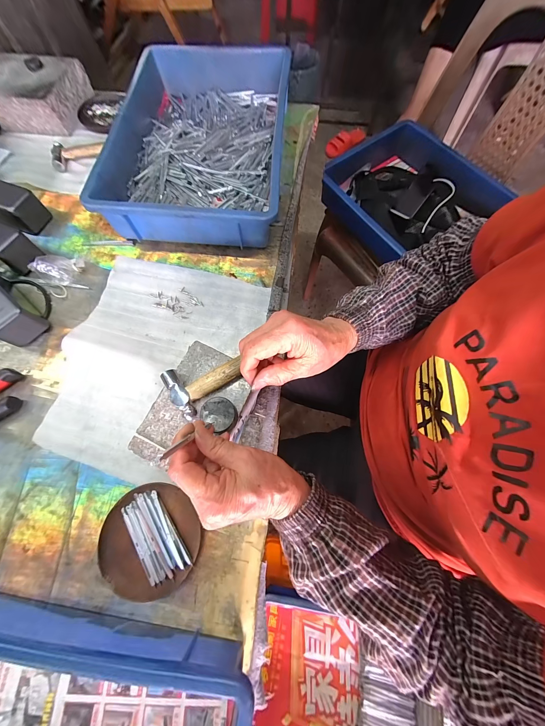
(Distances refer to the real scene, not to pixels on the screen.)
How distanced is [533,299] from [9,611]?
558 millimetres

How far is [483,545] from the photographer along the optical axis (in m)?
0.18

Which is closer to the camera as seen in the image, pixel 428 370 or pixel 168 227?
pixel 428 370

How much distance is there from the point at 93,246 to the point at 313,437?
0.52 meters

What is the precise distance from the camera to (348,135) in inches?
54.58

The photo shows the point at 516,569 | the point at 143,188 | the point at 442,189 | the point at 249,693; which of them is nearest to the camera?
the point at 516,569

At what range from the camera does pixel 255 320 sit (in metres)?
0.39

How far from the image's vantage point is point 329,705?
0.44 meters

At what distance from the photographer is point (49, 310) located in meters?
0.40

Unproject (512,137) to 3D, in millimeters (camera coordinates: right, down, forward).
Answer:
(519, -487, 548)

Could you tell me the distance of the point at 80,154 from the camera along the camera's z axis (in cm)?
51.1

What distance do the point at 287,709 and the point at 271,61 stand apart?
1.24 meters

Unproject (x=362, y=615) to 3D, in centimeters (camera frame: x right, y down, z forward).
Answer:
(7.2, 20.3, 19.5)

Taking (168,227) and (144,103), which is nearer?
(168,227)

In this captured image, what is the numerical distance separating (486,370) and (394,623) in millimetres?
213

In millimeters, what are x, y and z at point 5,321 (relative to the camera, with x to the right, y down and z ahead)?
(-364, -56, 343)

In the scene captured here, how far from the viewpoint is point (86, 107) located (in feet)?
1.83

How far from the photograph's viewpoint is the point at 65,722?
0.24 meters

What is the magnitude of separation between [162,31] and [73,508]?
9.058 ft

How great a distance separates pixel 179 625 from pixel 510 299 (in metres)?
0.45

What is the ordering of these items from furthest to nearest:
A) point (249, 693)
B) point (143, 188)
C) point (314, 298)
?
point (314, 298) > point (143, 188) > point (249, 693)

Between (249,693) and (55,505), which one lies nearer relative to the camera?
(249,693)

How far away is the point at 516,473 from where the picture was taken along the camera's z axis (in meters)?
0.17
